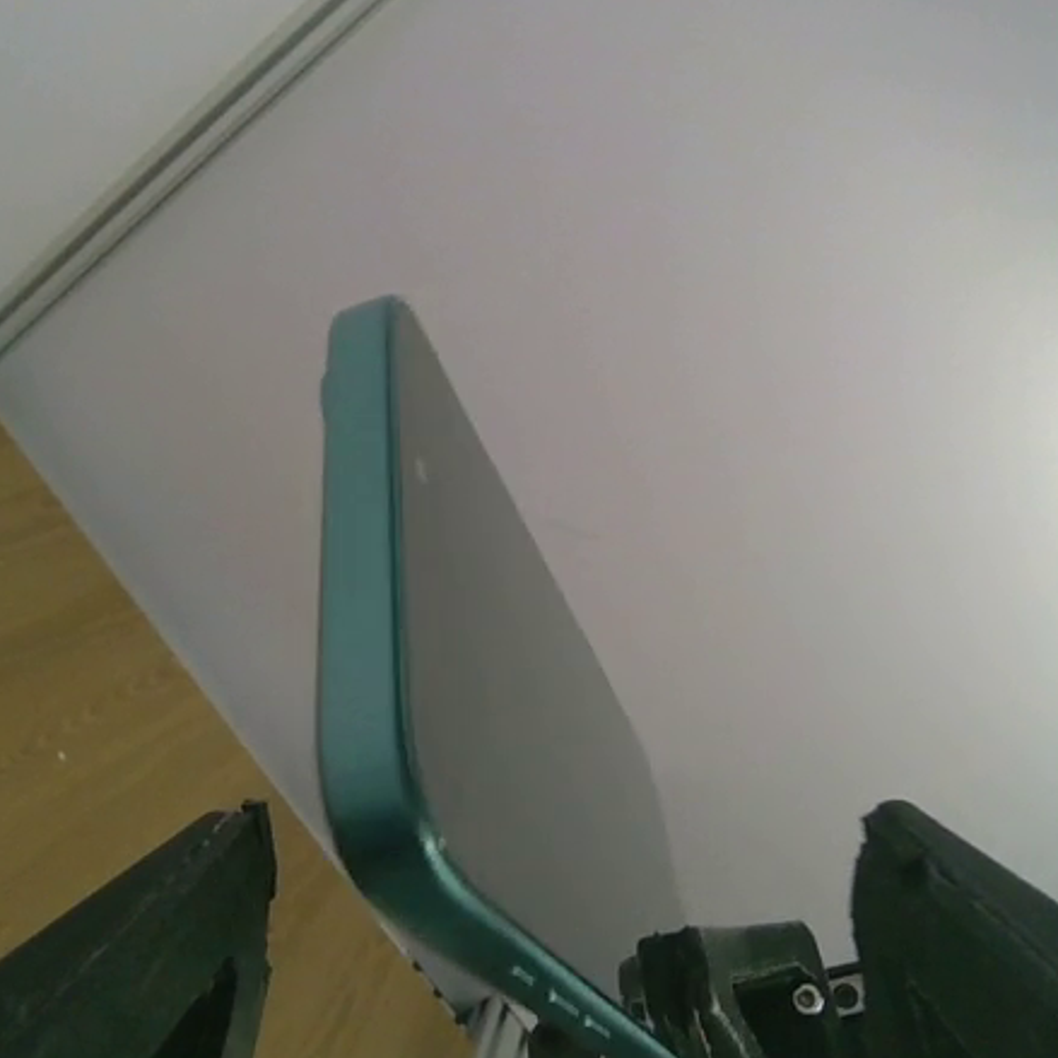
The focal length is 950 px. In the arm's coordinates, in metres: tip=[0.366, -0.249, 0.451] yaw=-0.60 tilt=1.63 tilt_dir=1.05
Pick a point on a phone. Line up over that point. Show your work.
Phone: at (492, 808)
Where the gripper would land: (540, 873)
Offset right in the image ~ -0.012 m
Offset up in the image ~ -0.004 m
Image right, in the arm's axes = (cos(yaw), sin(yaw)) = (cos(-0.60), sin(-0.60)) = (0.825, -0.565)
Image up, in the arm's axes = (-sin(yaw), cos(yaw)) = (0.565, 0.825)
Move = offset right * image right + offset up * image up = -0.012 * (0.825, -0.565) + (-0.004) * (0.565, 0.825) = (-0.012, 0.003) m
Target = tip + move = (0.366, -0.249) + (-0.012, 0.003) = (0.354, -0.246) m
Distance to move = sqrt((-0.012)**2 + 0.003**2) = 0.012 m
Lined up before moving (within 0.02 m)? 0.012 < 0.02, so yes
